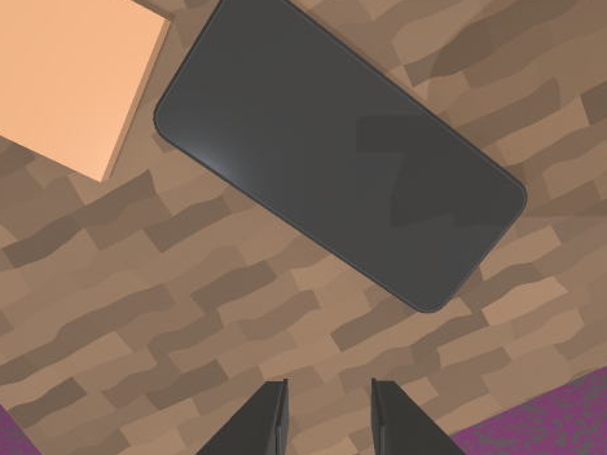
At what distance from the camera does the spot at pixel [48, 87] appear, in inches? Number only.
7.6
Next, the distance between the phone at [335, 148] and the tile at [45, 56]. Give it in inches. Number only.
4.3
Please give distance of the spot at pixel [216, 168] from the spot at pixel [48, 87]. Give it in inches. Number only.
2.6
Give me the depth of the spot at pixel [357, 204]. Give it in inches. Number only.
7.9
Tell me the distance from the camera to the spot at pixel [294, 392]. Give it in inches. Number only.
9.1
